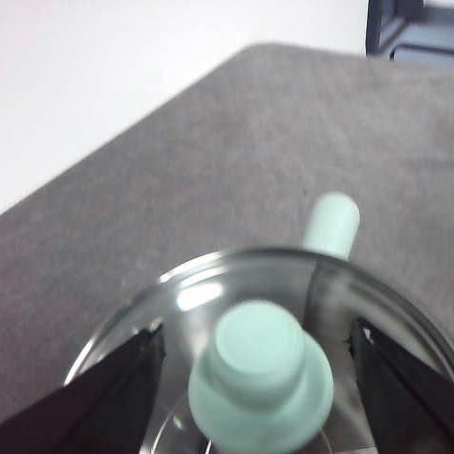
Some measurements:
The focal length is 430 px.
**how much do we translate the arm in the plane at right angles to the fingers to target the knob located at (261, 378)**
left 0.0 cm, then down 1.7 cm

